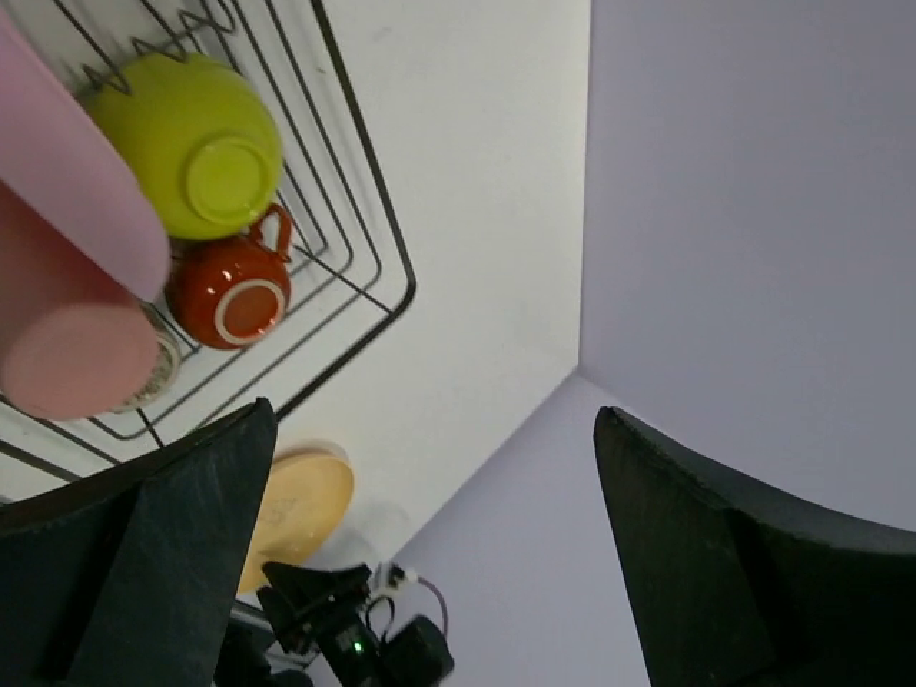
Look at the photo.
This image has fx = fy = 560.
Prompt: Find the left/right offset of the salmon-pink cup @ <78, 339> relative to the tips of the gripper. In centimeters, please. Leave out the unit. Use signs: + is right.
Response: -15.3

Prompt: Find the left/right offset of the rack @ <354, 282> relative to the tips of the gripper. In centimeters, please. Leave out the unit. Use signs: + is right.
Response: -9.9

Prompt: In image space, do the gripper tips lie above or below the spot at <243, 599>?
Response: above

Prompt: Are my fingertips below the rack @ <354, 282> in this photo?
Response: yes

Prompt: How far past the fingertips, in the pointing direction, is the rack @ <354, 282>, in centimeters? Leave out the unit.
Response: 32.0

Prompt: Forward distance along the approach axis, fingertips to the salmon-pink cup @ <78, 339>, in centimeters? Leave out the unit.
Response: 6.6

